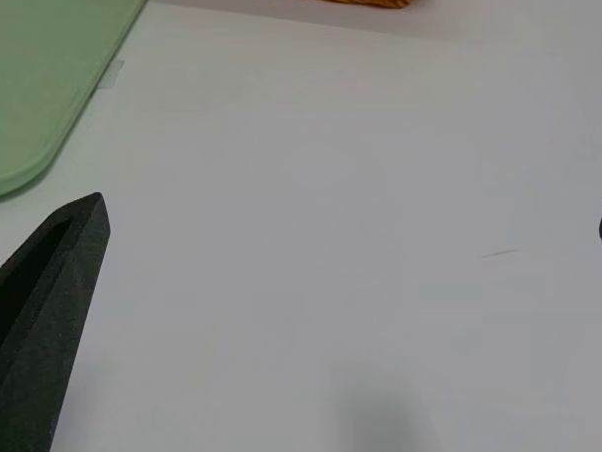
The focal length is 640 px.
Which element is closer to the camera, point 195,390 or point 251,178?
point 195,390

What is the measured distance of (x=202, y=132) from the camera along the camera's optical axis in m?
0.313

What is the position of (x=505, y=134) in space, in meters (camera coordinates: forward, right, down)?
(0.348, 0.110, -0.049)

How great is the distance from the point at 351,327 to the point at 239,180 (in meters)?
0.092

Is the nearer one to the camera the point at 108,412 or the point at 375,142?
the point at 108,412

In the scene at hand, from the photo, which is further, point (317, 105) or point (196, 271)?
point (317, 105)

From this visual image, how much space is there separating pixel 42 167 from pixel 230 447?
0.150 metres

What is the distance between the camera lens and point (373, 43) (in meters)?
0.413

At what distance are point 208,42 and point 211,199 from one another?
0.146 meters

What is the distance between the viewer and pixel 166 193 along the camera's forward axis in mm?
275

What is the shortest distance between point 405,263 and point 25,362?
19.6cm

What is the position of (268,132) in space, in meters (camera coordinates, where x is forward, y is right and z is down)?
(0.320, -0.016, -0.046)

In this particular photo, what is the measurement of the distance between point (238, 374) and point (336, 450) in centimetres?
4.1

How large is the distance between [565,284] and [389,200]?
0.082 m

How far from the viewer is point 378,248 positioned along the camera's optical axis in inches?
10.47

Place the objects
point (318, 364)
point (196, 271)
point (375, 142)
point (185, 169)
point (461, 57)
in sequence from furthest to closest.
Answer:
point (461, 57)
point (375, 142)
point (185, 169)
point (196, 271)
point (318, 364)

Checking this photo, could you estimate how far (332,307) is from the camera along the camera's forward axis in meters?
0.239

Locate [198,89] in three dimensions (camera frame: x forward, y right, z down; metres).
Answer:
(0.341, -0.054, -0.072)

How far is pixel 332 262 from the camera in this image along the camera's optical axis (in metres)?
0.256

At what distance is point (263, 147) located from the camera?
0.309 m

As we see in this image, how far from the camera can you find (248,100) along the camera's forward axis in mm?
340

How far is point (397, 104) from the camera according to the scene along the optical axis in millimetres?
357

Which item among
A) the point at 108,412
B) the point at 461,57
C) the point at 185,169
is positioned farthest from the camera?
the point at 461,57
